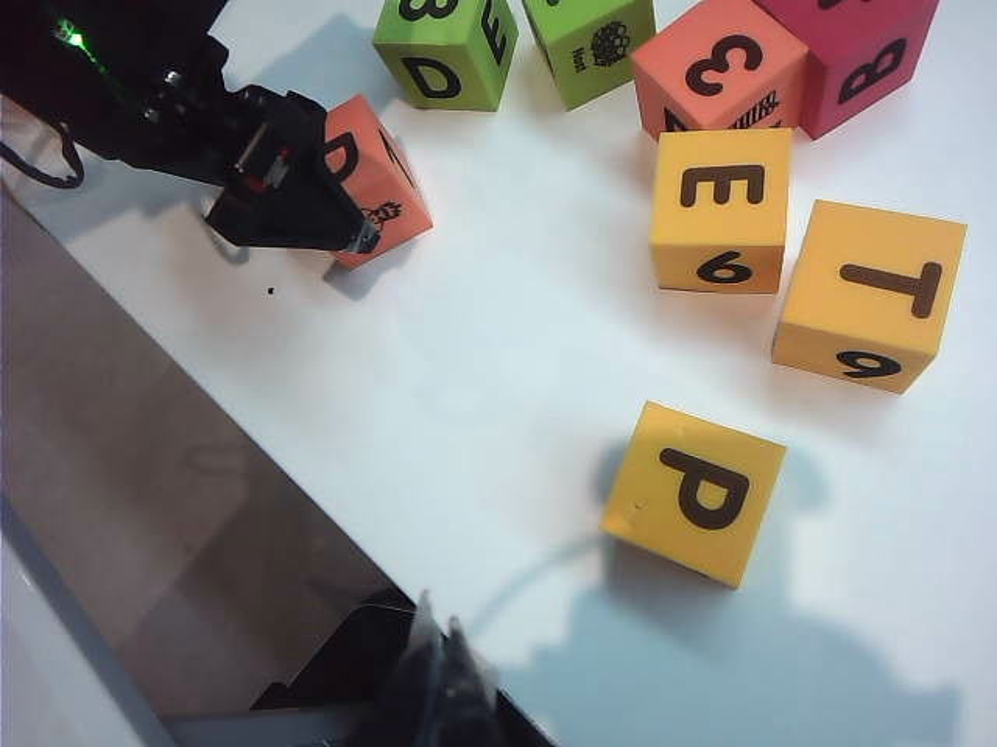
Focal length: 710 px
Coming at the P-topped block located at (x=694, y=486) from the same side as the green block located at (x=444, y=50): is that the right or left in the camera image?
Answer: Left
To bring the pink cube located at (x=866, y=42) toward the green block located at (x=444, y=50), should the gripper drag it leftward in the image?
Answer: Yes
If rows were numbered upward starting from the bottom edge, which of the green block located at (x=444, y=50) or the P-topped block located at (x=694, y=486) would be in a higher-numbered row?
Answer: The green block
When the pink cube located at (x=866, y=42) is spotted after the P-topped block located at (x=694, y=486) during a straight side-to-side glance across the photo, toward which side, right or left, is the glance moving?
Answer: Right
